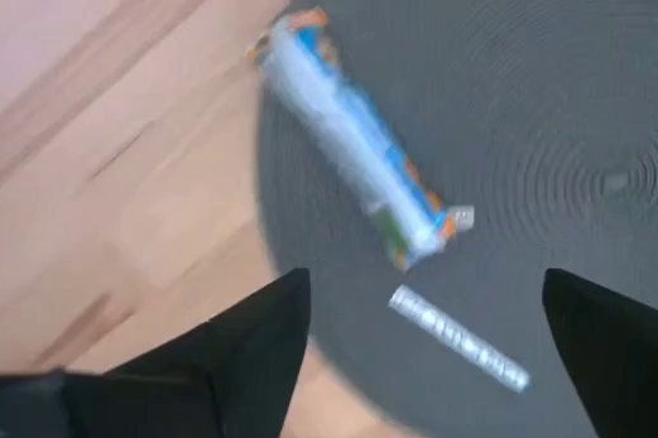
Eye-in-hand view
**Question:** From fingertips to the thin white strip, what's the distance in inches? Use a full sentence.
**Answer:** The thin white strip lies roughly 5.5 in from the fingertips.

